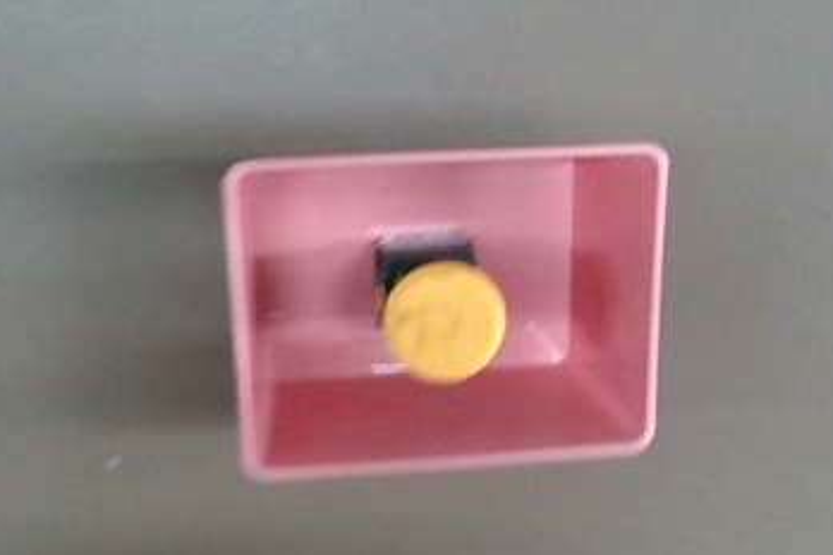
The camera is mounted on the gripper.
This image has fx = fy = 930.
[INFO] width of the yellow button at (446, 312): 3.7 cm
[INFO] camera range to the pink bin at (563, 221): 37.2 cm
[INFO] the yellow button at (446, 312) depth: 29.3 cm
